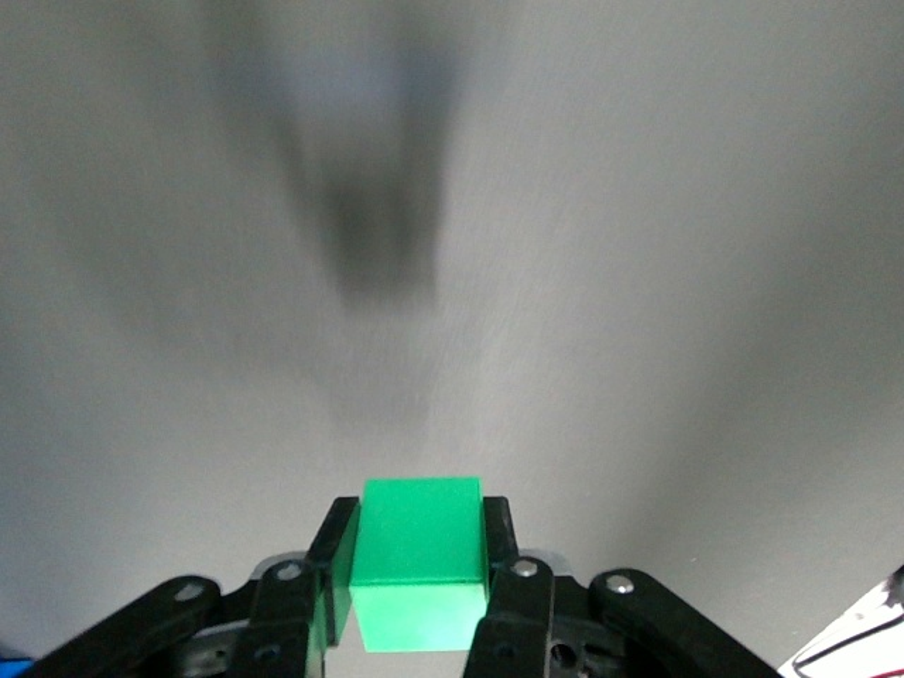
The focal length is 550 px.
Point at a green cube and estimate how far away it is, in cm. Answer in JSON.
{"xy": [417, 564], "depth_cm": 13.6}
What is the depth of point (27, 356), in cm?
22.0
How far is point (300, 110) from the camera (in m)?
0.17
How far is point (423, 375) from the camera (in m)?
0.24
